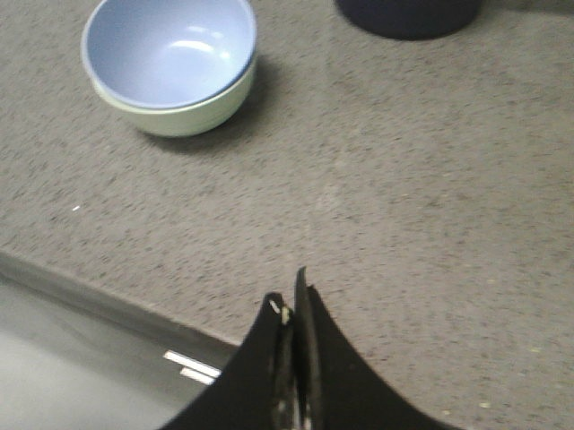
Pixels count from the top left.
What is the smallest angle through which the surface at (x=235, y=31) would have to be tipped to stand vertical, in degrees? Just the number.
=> 17
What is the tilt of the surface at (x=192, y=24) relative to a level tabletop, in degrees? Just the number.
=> 67
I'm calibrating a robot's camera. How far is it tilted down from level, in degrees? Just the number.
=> 57
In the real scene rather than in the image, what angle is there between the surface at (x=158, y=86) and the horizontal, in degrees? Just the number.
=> 19
